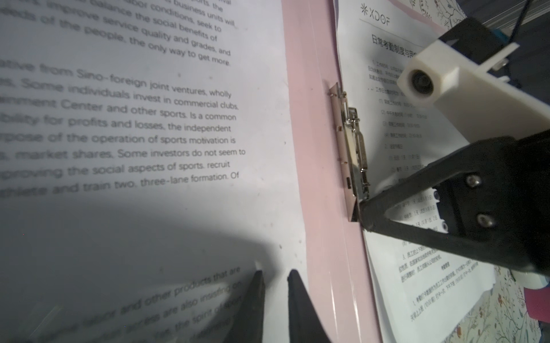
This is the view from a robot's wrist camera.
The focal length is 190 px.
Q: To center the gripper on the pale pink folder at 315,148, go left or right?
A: right
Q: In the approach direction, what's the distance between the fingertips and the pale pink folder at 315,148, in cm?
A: 5.9
